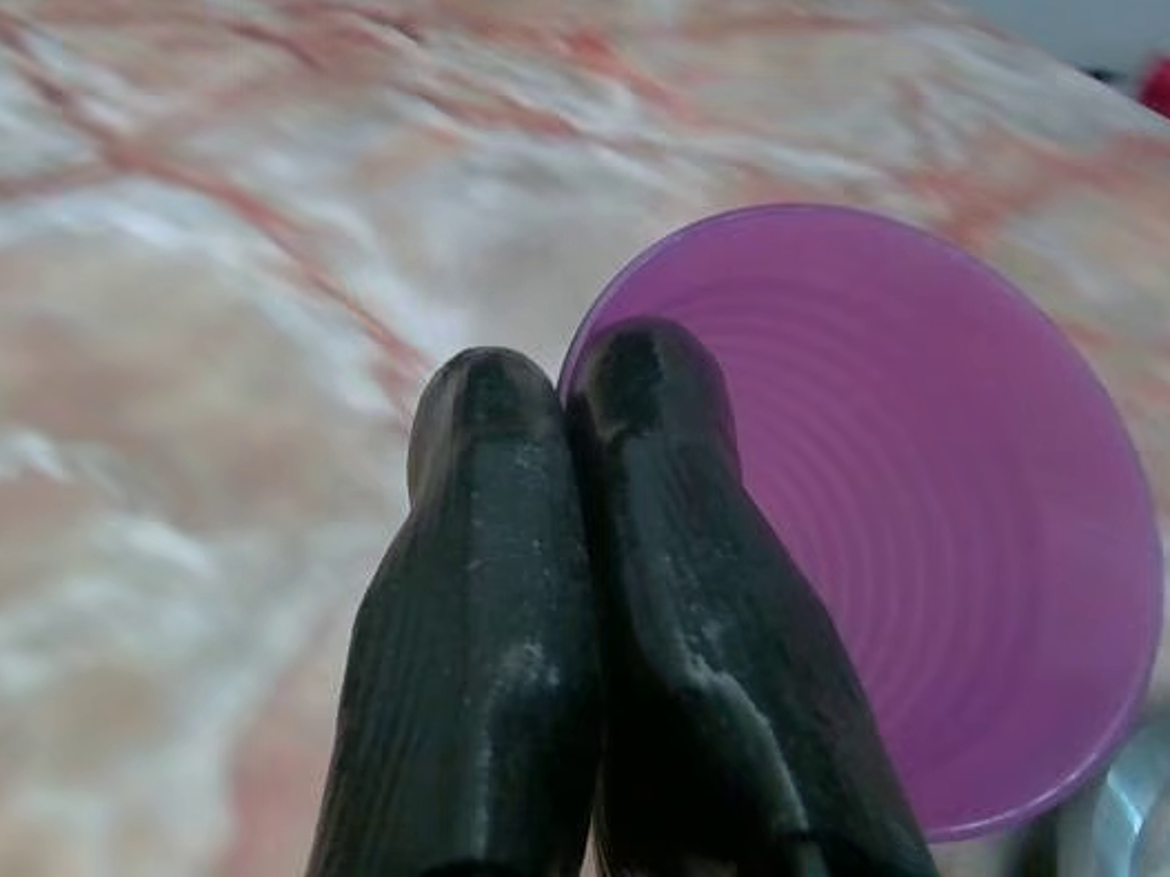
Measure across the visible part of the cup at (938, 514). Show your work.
Actual size ≈ 7.8 cm
Edges: (702, 221), (1118, 739)
Apparent size = √((1118 − 702)² + (739 − 221)²) = 664 px
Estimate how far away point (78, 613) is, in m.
0.240
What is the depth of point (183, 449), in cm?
28.9
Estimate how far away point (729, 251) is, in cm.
12.6
